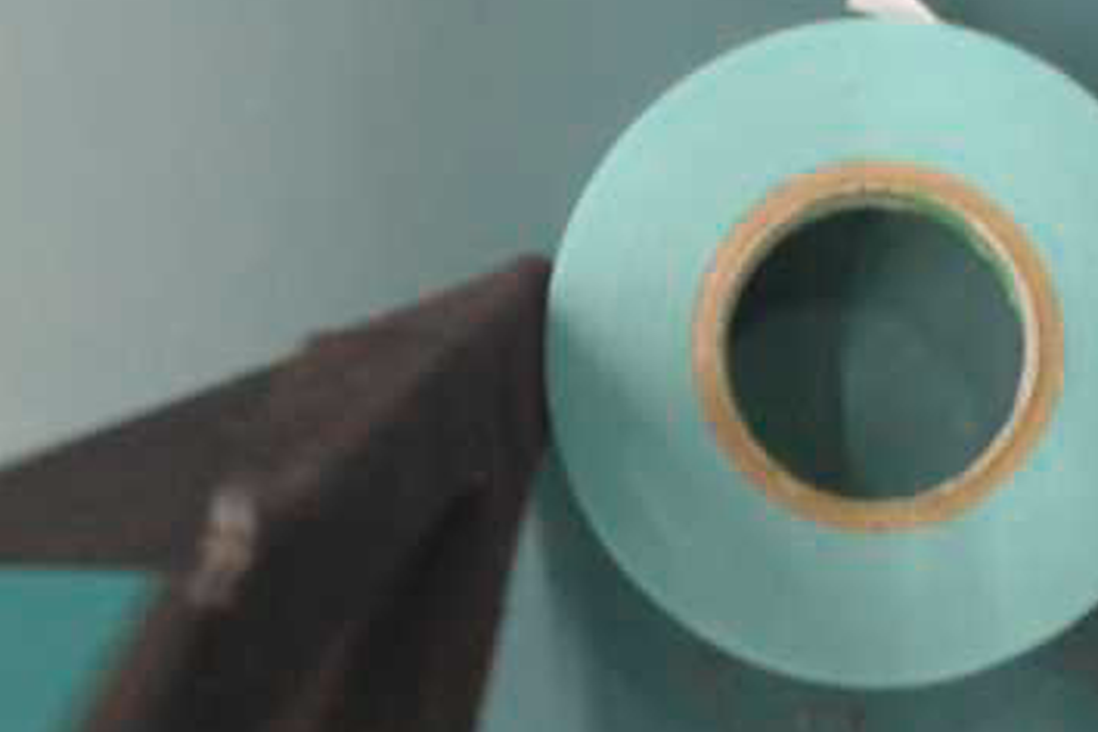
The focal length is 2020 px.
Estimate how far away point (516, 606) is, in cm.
17.2
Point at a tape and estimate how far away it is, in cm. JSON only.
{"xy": [870, 593], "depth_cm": 16.0}
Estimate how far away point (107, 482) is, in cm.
10.1
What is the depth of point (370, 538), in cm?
11.1
